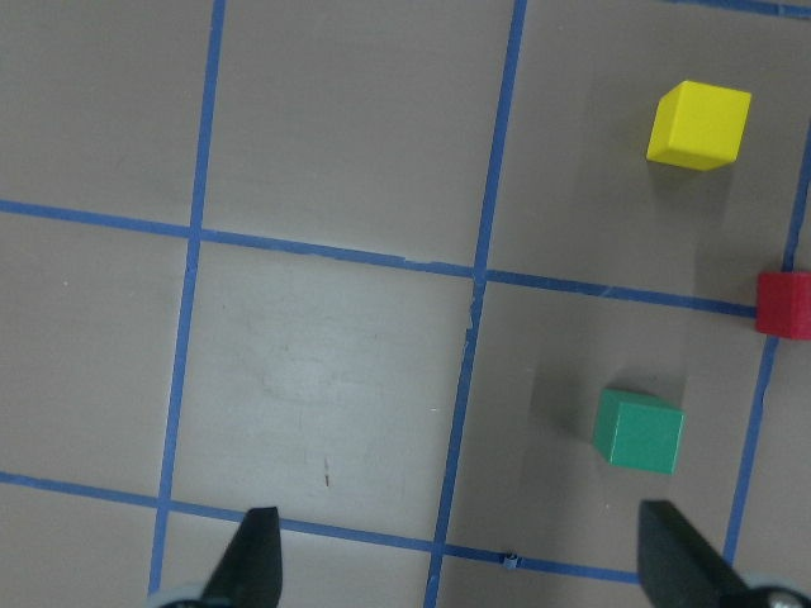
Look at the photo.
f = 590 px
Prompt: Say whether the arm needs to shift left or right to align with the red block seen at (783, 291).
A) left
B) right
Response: B

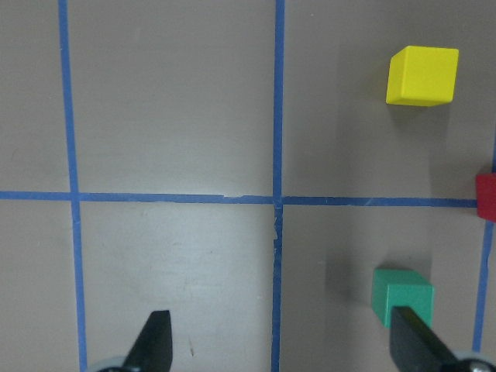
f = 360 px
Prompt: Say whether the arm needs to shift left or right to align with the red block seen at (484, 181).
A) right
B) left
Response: A

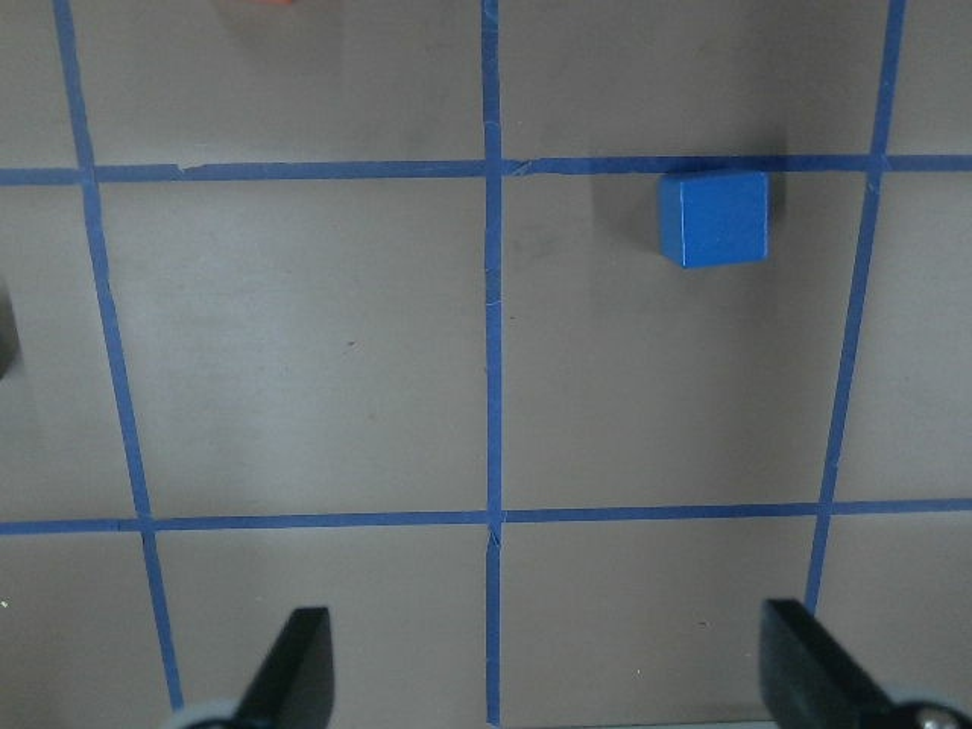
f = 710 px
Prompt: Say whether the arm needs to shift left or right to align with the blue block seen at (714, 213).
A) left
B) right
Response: B

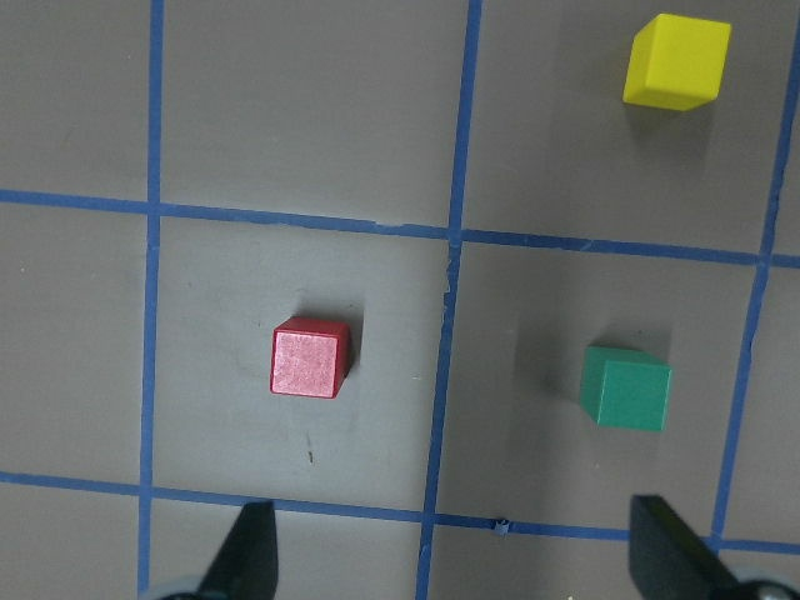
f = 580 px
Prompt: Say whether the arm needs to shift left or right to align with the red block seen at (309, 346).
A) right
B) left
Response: B

